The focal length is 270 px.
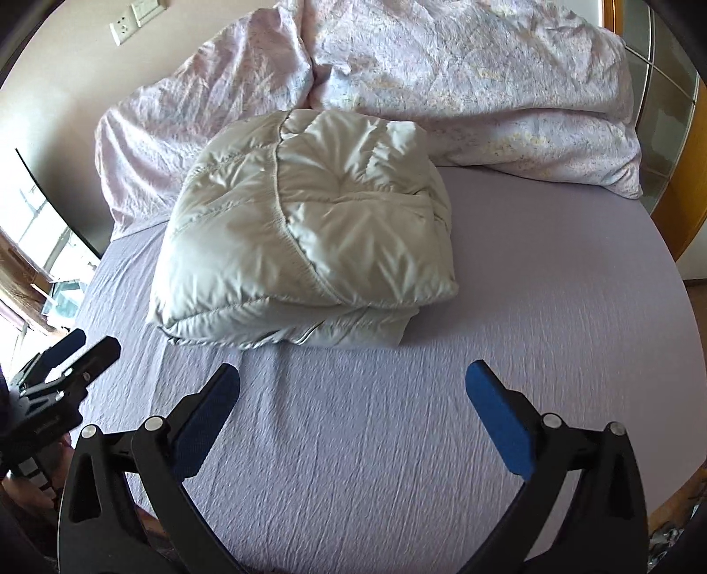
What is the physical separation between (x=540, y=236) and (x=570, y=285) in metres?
0.077

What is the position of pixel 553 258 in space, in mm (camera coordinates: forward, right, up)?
(251, 231, 32)

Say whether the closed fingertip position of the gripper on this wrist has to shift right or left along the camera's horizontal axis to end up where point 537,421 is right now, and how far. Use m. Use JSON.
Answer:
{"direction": "right", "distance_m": 0.055}

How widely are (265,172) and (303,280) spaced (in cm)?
13.8

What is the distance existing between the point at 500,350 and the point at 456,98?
0.315 m

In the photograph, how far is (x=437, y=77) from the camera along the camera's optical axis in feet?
0.894

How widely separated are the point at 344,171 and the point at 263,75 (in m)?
0.266

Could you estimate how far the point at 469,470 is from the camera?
0.484 ft

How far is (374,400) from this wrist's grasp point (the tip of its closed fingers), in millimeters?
85

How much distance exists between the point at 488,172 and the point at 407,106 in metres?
0.159

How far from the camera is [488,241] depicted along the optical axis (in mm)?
282

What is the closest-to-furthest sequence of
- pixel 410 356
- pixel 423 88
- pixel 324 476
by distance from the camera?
pixel 324 476
pixel 410 356
pixel 423 88

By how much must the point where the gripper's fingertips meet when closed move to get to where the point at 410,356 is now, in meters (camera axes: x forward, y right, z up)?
(0.085, 0.046, -0.021)

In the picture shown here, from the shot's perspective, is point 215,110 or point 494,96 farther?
point 215,110

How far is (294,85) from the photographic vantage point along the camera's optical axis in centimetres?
33.3

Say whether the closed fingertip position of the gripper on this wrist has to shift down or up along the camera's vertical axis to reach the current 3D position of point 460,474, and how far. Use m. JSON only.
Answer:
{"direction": "down", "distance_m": 0.096}

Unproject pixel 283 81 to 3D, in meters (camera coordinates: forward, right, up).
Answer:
(0.330, -0.107, 0.320)

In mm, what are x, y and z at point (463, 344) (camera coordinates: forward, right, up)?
(212, 93, -49)

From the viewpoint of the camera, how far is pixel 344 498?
0.149 meters

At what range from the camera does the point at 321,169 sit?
251 mm

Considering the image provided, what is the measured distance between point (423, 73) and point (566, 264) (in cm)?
30.1

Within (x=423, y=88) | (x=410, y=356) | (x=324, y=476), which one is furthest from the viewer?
(x=423, y=88)

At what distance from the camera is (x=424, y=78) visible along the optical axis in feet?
0.913

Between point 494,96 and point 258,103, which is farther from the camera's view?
point 258,103

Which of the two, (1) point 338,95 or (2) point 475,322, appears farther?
(1) point 338,95

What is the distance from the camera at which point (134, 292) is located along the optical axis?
31.7cm

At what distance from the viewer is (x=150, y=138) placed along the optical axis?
0.343 meters
